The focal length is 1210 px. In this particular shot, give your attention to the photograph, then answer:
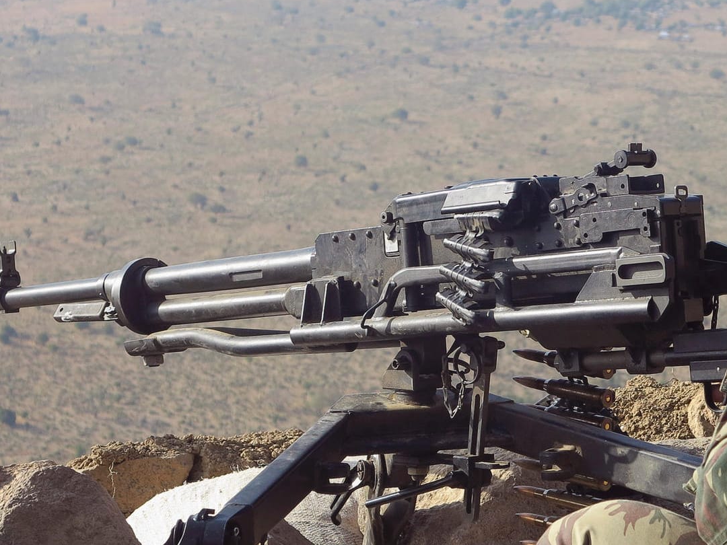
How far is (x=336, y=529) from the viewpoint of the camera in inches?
219

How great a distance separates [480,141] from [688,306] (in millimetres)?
61301

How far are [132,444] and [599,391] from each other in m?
3.29

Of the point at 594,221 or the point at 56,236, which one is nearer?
the point at 594,221

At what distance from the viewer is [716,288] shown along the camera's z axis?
3.73 meters

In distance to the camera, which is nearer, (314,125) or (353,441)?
(353,441)

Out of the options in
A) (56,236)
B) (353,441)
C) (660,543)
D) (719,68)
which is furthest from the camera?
(719,68)

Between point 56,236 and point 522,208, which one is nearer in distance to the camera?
point 522,208

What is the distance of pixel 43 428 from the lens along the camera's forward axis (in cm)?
4317

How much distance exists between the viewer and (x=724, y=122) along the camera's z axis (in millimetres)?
60747

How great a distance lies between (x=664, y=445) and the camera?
15.6 ft

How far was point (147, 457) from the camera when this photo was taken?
6.92 m

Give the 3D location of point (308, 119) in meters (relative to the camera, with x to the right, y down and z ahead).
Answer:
(-3.34, -9.43, 75.62)

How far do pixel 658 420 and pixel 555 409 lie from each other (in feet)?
7.66

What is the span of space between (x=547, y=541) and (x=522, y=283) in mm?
1519

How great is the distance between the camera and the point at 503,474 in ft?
17.4

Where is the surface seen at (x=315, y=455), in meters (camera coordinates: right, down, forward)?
(-0.17, 0.65, 4.36)

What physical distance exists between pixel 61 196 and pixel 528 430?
6227 centimetres

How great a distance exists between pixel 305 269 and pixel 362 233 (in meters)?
0.40

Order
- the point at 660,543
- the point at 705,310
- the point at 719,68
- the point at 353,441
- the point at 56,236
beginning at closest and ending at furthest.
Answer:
the point at 660,543, the point at 705,310, the point at 353,441, the point at 56,236, the point at 719,68

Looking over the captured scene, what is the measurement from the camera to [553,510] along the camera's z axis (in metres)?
4.95

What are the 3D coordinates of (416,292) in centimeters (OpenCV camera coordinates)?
(20, 7, 453)

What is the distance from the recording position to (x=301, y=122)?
75.2m
